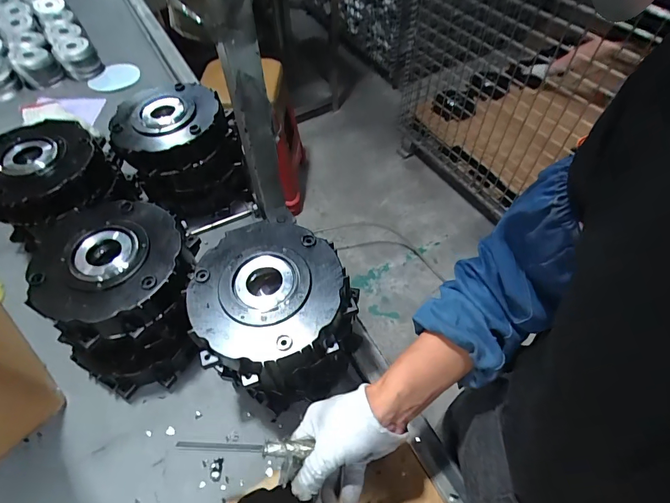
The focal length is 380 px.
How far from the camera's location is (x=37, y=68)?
86.1 centimetres

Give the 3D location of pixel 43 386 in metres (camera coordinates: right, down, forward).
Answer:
(-0.354, 0.163, 0.462)

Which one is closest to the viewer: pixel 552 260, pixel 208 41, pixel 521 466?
pixel 521 466

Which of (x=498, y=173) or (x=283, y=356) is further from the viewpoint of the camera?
(x=498, y=173)

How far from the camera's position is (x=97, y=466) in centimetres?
44.5

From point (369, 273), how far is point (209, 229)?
968 mm

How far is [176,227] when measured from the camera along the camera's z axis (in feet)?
1.55

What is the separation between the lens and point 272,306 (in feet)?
1.32

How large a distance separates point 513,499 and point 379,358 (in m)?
0.22

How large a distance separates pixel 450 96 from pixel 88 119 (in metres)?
1.45

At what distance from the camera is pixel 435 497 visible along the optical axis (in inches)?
16.43

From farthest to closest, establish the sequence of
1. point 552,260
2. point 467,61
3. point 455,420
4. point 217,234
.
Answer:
point 467,61
point 217,234
point 455,420
point 552,260

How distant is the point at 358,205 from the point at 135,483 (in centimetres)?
147.1

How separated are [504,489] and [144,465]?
0.39 meters

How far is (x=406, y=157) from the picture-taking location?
1.92 m

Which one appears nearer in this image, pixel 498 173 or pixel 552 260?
pixel 552 260

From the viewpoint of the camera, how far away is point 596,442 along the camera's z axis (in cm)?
19.9

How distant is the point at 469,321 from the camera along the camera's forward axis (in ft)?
1.17

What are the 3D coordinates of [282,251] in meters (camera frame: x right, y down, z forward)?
(-0.060, 0.000, 0.435)

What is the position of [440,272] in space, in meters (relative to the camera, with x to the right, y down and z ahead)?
(0.428, 0.086, 1.538)

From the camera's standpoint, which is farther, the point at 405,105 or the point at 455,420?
the point at 405,105

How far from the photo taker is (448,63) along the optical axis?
1727mm

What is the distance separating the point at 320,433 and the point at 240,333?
123 millimetres
